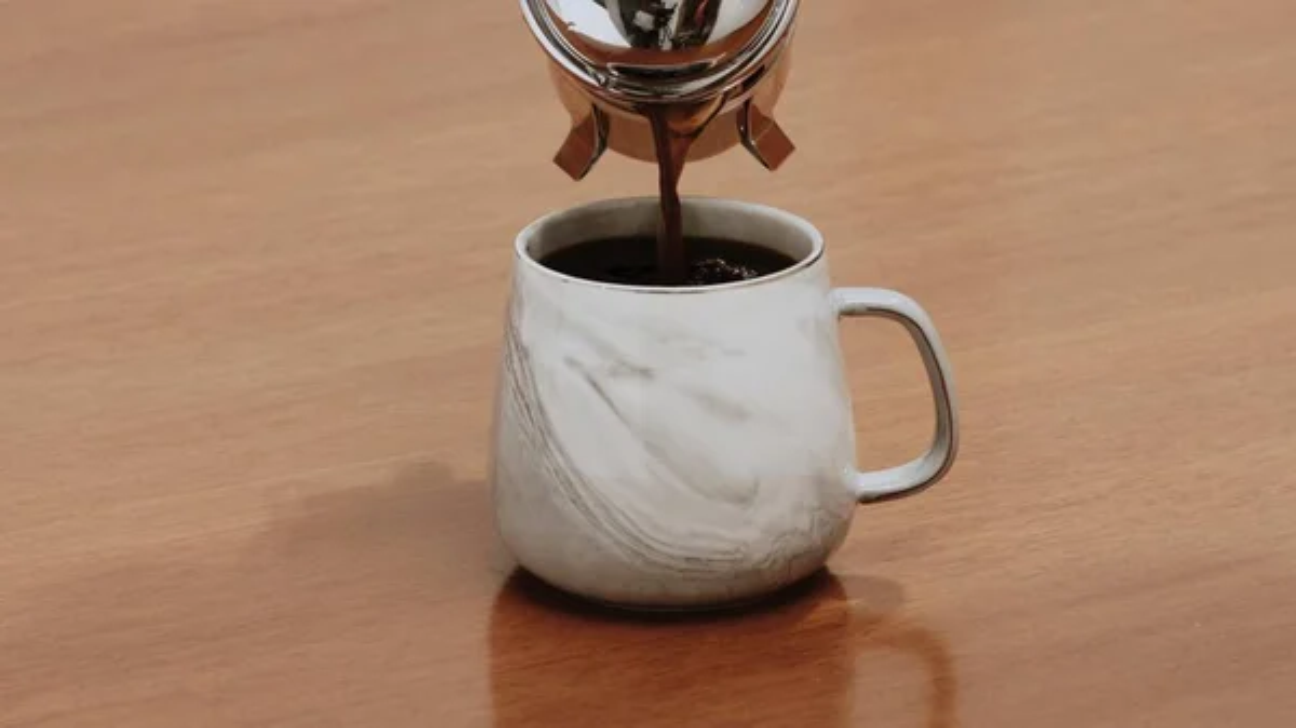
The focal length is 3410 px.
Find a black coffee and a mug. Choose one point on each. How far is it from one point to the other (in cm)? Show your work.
Black coffee: at (649, 266), depth ≈ 95.9 cm
Mug: at (690, 418), depth ≈ 89.9 cm
Offset in the image plane ≈ 4.3 cm
Depth offset = 95.9 - 89.9 = 6.0 cm
Total distance = √(offset in the image plane² + depth offset²) = √(4.3² + 6.0²) = 7.4 cm
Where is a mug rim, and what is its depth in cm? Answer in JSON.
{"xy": [685, 204], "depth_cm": 95.6}
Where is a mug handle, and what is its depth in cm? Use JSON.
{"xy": [940, 394], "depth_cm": 94.2}
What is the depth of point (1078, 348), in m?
1.099
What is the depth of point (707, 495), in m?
0.901
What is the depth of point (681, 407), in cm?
89.9
